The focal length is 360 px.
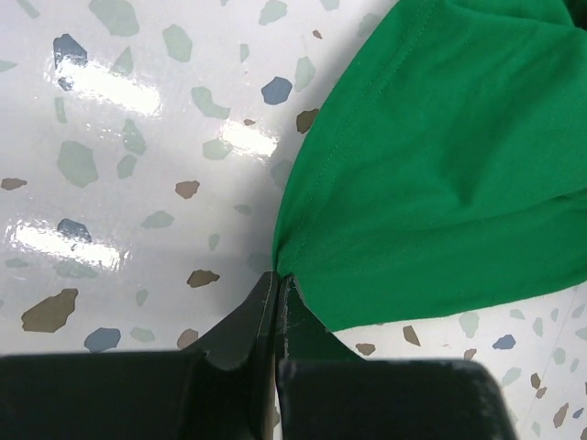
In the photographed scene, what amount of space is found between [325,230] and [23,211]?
0.444 feet

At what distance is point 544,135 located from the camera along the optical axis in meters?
0.20

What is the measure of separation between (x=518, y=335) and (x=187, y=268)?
228 mm

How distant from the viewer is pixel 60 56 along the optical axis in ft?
0.48

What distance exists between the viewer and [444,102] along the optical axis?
197mm

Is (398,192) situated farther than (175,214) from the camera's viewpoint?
Yes

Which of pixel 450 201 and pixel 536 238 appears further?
pixel 536 238

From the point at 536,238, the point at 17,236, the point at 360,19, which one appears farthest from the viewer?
the point at 536,238

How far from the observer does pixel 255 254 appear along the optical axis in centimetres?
18.3

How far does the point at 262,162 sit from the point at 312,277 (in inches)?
2.54

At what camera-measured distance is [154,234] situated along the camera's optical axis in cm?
16.7

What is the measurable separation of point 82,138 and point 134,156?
0.071 ft

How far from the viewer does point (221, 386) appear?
0.04 meters

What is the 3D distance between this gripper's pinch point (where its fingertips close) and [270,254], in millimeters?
38

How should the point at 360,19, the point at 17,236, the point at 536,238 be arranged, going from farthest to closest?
1. the point at 536,238
2. the point at 360,19
3. the point at 17,236

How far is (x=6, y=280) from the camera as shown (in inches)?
6.00

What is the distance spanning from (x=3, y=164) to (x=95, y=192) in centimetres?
3.6

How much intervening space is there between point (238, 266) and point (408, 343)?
11.8cm

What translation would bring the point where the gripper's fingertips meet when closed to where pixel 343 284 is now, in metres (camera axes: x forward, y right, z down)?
(0.048, 0.032, 0.009)

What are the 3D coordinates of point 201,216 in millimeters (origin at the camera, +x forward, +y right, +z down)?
(172, -47, -3)

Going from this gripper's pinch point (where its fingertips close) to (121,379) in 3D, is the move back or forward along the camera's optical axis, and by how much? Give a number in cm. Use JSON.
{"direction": "back", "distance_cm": 11.6}

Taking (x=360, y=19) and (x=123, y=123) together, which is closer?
(x=123, y=123)

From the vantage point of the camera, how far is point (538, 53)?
8.16 inches

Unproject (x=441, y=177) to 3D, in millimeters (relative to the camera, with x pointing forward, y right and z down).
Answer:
(200, 80, -26)

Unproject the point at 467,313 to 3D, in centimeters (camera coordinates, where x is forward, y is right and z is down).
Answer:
(23.1, 10.9, 5.8)

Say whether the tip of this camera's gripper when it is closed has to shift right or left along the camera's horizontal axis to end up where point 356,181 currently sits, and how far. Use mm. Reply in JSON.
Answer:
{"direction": "right", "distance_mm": 38}

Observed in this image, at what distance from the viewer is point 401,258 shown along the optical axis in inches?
7.95
